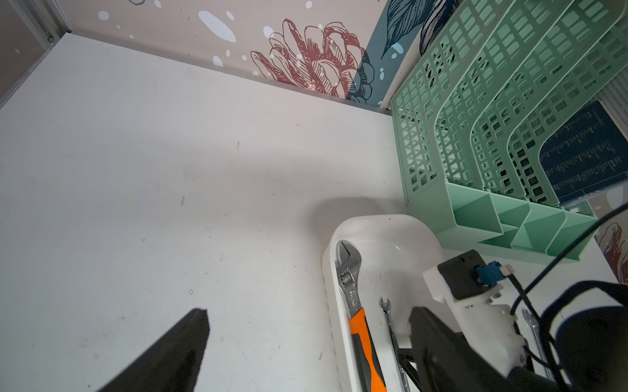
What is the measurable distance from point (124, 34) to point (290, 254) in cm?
49.0

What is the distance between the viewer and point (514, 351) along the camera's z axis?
0.17 metres

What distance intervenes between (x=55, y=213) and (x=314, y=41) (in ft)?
1.51

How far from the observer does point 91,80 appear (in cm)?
34.2

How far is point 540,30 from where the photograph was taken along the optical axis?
31.3cm

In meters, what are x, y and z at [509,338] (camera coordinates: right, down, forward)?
(0.158, 0.109, 0.174)

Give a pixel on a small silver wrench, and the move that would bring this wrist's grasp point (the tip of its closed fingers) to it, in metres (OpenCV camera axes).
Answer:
(390,326), offset (0.109, 0.122, 0.204)

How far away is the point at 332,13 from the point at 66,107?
1.436ft

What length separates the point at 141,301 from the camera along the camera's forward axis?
0.24 meters

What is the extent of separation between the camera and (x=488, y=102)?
368mm

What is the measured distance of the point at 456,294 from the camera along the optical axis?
0.19 metres

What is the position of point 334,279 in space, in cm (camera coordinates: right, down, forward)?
(2.7, 9.2, 24.6)

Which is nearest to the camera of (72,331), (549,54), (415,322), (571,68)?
(415,322)

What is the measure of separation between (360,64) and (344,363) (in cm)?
48.6

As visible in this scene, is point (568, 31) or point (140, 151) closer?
point (140, 151)

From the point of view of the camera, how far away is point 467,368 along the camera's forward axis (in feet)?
0.21

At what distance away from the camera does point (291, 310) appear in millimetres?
279

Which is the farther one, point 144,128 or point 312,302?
point 144,128
